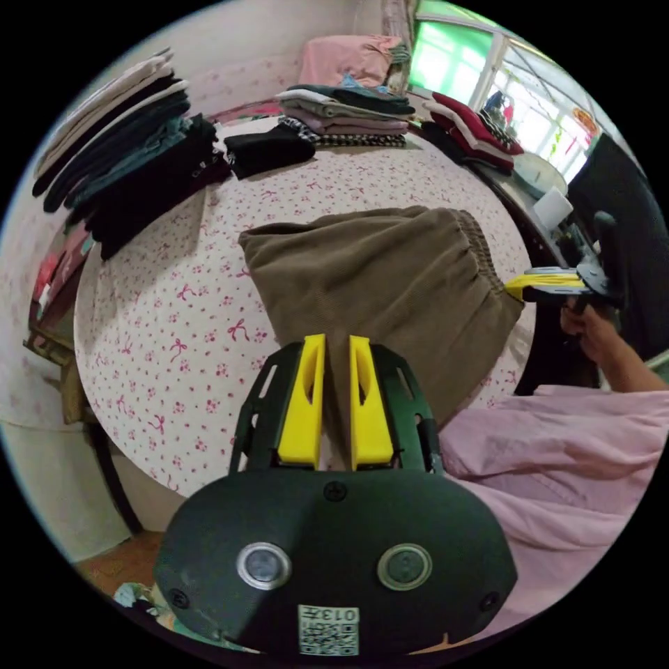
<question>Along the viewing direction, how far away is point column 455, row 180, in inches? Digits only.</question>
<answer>20</answer>
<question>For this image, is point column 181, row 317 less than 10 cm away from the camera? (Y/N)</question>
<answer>N</answer>
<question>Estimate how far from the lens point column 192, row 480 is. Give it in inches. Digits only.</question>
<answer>8</answer>
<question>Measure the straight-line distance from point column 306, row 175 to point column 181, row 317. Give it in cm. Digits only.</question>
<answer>46</answer>
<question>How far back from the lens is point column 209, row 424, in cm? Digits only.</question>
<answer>24</answer>
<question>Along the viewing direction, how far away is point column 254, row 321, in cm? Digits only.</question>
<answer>29</answer>
